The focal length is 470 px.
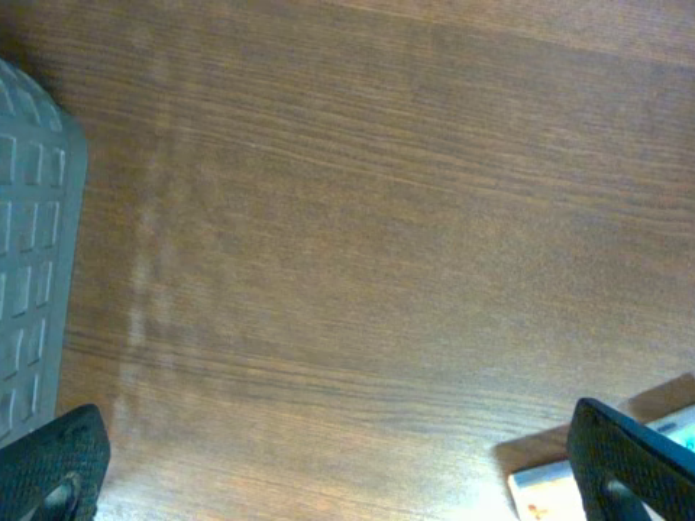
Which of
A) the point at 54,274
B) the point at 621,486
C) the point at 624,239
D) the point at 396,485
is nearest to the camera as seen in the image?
the point at 621,486

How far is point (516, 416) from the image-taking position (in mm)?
330

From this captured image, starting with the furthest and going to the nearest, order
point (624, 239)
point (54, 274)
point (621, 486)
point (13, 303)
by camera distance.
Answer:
point (624, 239), point (54, 274), point (13, 303), point (621, 486)

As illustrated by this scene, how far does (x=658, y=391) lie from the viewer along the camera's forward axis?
325 millimetres

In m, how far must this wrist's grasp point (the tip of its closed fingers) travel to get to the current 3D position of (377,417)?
0.253

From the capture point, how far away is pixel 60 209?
28.5 centimetres

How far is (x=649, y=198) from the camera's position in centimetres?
31.3

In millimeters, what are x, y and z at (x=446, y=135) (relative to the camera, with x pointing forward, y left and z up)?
(314, -66, 84)

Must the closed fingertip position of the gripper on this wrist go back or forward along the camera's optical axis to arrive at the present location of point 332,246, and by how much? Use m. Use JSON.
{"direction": "forward", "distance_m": 0.229}

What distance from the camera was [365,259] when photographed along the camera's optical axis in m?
0.325

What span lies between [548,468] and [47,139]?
0.379 m

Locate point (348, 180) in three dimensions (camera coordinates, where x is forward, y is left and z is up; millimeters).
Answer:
(320, 0, 55)

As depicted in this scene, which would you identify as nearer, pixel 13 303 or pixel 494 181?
pixel 13 303

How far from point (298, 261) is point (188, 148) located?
0.357ft

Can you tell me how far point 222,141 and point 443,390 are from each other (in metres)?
0.231

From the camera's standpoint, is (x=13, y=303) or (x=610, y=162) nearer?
(x=13, y=303)

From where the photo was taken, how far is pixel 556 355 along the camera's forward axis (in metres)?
0.325

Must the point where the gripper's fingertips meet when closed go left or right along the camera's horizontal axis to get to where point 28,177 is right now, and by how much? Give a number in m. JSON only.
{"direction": "left", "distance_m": 0.169}

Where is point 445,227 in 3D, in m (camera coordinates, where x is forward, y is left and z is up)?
(0.320, -0.066, 0.022)

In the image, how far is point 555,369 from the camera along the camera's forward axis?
326mm

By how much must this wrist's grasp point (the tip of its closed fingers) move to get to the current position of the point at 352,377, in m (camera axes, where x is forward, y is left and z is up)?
(0.237, -0.006, -0.048)

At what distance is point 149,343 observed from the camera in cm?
33.7

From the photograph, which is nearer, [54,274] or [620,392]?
[54,274]

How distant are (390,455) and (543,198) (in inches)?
8.20

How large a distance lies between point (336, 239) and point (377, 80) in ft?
0.359

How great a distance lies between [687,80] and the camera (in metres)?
0.304

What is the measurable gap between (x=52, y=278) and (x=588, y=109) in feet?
1.187
